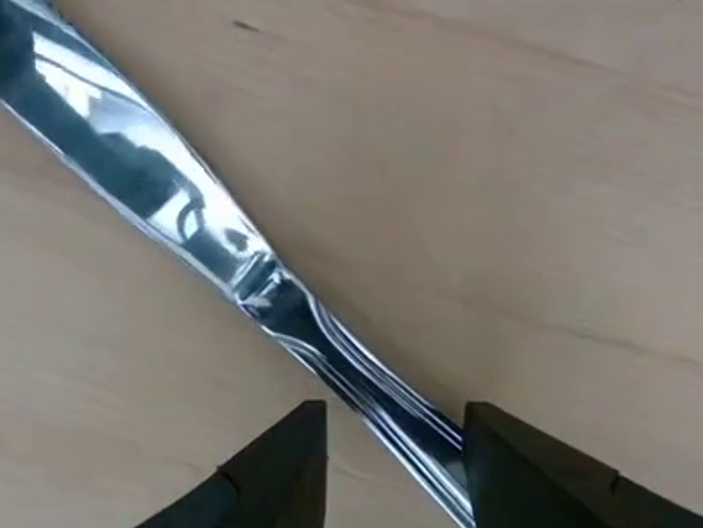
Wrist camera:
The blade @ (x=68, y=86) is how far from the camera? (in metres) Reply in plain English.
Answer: Looks like 0.103 m.
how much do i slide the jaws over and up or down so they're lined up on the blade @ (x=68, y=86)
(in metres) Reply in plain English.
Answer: The offset is 0.056 m left and 0.060 m up.
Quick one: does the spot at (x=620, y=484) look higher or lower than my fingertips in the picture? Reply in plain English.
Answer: In the picture, the spot at (x=620, y=484) appears lower than the fingertips.
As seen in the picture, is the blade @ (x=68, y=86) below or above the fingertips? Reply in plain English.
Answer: In the picture, the blade @ (x=68, y=86) is above the fingertips.
